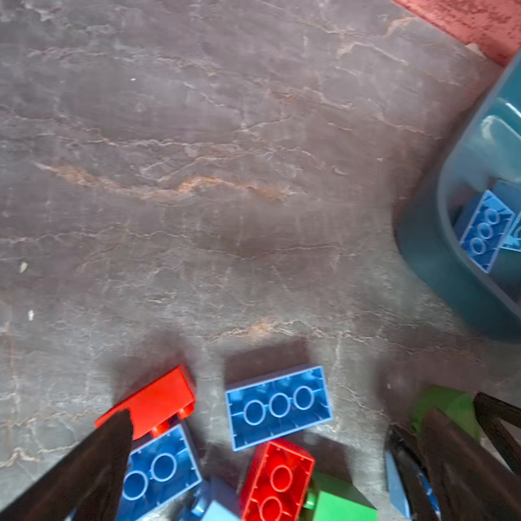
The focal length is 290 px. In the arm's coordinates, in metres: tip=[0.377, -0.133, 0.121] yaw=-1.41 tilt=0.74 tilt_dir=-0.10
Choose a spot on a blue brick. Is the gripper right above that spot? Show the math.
Blue brick: at (277, 404)
Going straight down, the gripper lands at: (239, 384)
Offset right in the picture ~ 0.024 m
Offset up in the picture ~ -0.012 m
Picture right, in the arm's axes = (cos(yaw), sin(yaw)) = (cos(-1.41), sin(-1.41)) = (0.160, -0.987)
Picture up, in the arm's axes = (-sin(yaw), cos(yaw)) = (0.987, 0.160)
Move = offset right * picture right + offset up * picture up = 0.024 * (0.160, -0.987) + (-0.012) * (0.987, 0.160) = (-0.008, -0.026) m
New position = tip + move = (0.377, -0.133) + (-0.008, -0.026) = (0.369, -0.159) m
Length of the move = sqrt((-0.008)**2 + (-0.026)**2) = 0.027 m
Lined up (within 0.02 m)? 0.027 >= 0.02, so no
